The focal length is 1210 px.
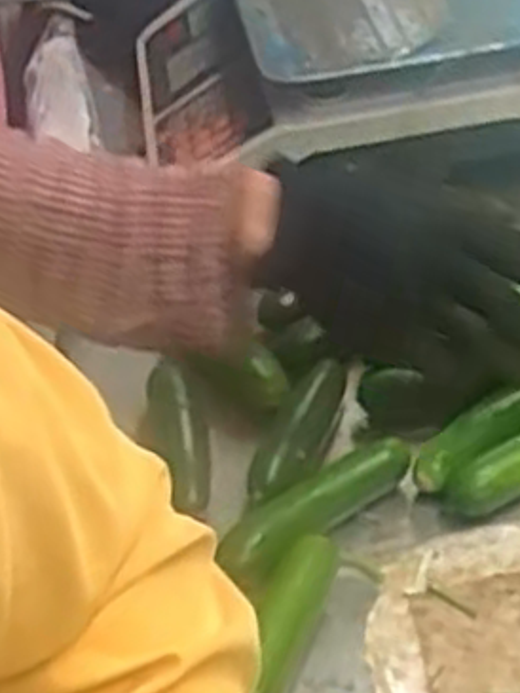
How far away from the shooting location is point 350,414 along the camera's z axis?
2.293ft

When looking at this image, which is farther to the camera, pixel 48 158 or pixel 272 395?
pixel 272 395

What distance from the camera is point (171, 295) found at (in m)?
0.61

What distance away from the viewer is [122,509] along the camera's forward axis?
0.40 meters

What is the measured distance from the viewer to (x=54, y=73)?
1.07 m

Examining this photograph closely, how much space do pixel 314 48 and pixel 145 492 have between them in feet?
1.74

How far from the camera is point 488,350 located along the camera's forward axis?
0.59 metres

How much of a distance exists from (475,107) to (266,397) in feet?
0.90

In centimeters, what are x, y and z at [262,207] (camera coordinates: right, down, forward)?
(0.2, -6.9, 60.8)

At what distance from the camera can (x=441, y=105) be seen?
0.82 meters

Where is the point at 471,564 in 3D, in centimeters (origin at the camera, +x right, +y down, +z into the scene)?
(10.6, 10.9, 59.3)

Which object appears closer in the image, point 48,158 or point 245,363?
point 48,158

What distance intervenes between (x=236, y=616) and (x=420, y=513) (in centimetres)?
22.7

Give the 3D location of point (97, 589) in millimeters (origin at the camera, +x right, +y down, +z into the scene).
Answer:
(-50, 76, 384)

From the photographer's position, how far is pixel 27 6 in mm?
1159

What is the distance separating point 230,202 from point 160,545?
23.7 cm

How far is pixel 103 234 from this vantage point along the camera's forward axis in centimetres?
60.2

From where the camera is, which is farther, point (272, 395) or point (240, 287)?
point (272, 395)

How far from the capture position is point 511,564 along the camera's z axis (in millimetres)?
589

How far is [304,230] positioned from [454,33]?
1.026ft

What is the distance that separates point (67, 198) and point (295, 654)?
0.24 m
